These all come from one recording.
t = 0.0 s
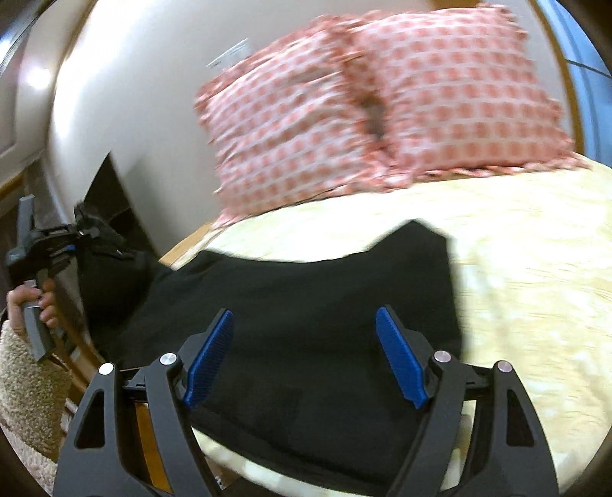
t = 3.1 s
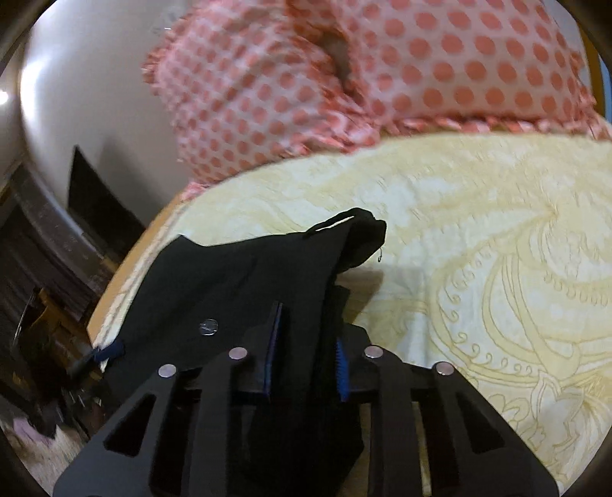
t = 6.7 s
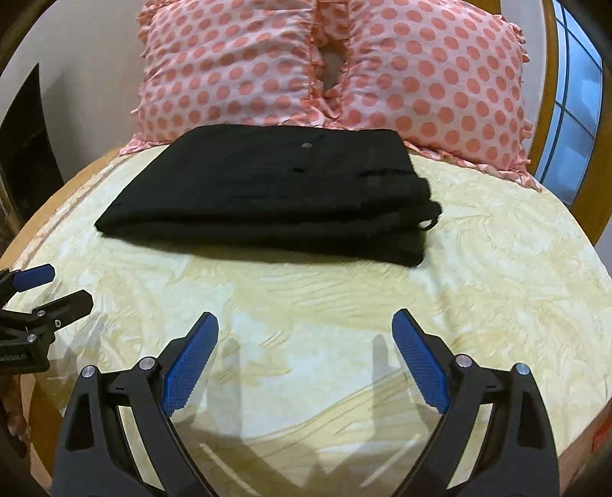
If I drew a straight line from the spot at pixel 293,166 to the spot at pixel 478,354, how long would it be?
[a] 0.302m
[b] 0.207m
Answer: [b] 0.207m
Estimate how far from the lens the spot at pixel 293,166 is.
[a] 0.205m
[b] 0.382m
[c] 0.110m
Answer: [a] 0.205m
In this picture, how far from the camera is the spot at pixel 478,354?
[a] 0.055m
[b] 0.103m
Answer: [b] 0.103m
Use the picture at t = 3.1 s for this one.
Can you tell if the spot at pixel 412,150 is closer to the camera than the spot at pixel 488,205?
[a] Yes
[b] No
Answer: [b] No
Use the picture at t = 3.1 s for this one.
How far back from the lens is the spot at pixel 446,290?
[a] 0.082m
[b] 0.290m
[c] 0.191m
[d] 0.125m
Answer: [d] 0.125m
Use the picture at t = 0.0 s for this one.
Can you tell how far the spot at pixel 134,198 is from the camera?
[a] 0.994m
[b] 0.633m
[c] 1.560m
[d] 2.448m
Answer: [a] 0.994m
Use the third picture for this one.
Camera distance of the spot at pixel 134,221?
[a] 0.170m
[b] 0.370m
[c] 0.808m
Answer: [a] 0.170m
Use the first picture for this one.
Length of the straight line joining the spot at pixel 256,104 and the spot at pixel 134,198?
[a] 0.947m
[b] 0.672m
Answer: [a] 0.947m
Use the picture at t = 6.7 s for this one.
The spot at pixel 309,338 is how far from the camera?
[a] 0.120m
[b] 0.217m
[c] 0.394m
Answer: [a] 0.120m
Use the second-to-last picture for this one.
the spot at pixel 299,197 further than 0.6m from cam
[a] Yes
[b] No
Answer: [b] No
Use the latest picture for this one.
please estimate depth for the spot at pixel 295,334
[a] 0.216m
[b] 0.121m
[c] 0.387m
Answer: [b] 0.121m
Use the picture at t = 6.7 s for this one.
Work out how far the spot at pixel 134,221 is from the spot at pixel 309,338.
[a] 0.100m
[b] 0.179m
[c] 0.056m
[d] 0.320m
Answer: [b] 0.179m
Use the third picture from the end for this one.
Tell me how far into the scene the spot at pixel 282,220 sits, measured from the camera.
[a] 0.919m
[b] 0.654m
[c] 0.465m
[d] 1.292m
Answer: [c] 0.465m
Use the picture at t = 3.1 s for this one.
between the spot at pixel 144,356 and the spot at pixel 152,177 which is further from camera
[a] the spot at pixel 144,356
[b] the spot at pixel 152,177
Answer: [b] the spot at pixel 152,177
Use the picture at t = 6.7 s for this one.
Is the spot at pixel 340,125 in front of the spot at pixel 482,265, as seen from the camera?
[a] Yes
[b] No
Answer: [b] No
